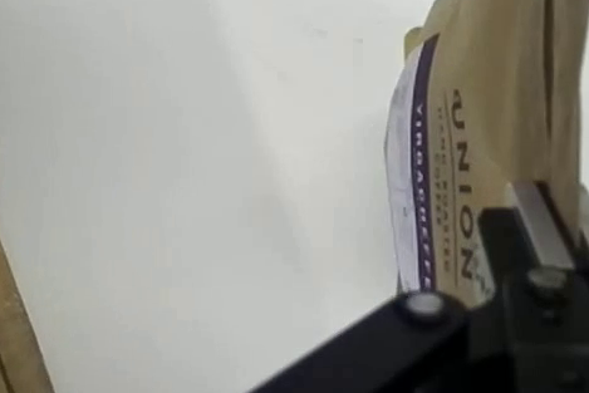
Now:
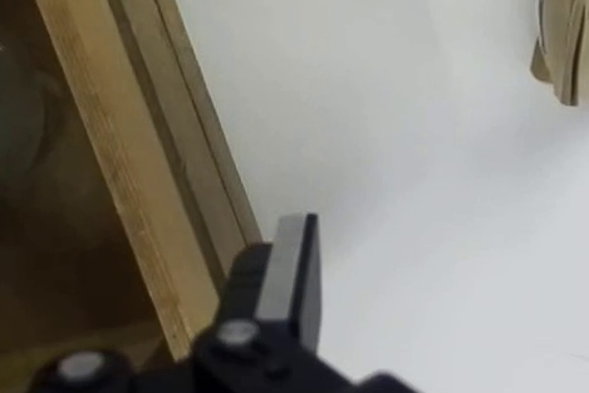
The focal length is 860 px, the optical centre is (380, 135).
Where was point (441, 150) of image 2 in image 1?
out of view
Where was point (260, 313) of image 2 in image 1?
on the gripper
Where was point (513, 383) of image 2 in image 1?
out of view
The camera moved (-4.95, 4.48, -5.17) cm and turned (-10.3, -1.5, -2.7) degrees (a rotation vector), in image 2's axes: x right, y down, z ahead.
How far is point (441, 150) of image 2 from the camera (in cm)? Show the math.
Match in image 1: out of view, so can't triangulate
Estimated depth ≈ 43.7 cm
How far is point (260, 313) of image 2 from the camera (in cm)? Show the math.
Match in image 1: it moves with the camera, so can't triangulate
Estimated depth ≈ 12.2 cm
